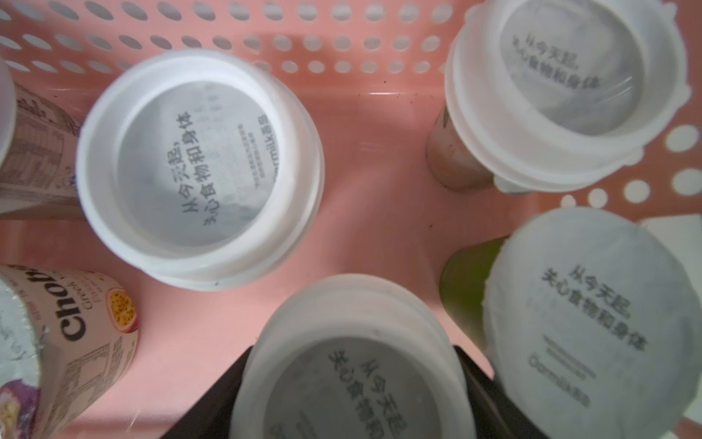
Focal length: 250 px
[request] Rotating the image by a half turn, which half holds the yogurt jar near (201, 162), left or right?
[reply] right
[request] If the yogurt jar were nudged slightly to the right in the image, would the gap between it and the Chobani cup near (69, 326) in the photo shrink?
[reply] no
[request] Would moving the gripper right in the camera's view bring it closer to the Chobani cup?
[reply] no
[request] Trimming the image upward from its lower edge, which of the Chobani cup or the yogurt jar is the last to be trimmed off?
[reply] the yogurt jar
